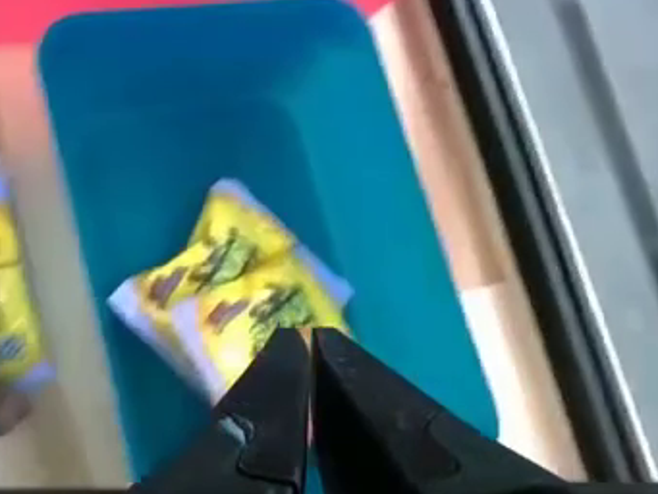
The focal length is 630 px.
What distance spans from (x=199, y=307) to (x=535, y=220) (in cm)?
17.6

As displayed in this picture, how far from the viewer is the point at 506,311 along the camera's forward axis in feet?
1.054

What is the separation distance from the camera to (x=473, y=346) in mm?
229

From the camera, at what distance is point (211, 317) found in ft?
0.776

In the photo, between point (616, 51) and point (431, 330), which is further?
point (616, 51)

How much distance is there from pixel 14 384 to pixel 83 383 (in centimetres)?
2.6

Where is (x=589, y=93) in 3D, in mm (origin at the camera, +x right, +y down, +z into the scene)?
(620, -368, 1591)

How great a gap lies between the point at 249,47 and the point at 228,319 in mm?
111

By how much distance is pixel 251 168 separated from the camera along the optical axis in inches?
11.37

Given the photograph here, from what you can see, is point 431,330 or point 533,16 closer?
point 431,330

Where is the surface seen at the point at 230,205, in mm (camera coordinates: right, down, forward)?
(-41, -17, 260)

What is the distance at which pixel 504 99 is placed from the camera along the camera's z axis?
337mm

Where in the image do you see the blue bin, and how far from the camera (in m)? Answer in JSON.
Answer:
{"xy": [400, 278], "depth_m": 0.260}

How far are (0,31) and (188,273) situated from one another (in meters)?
0.129

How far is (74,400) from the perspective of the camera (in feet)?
0.769

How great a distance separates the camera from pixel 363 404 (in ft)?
0.258

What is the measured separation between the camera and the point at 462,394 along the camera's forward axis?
23.8 cm

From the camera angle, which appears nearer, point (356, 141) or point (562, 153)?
point (356, 141)
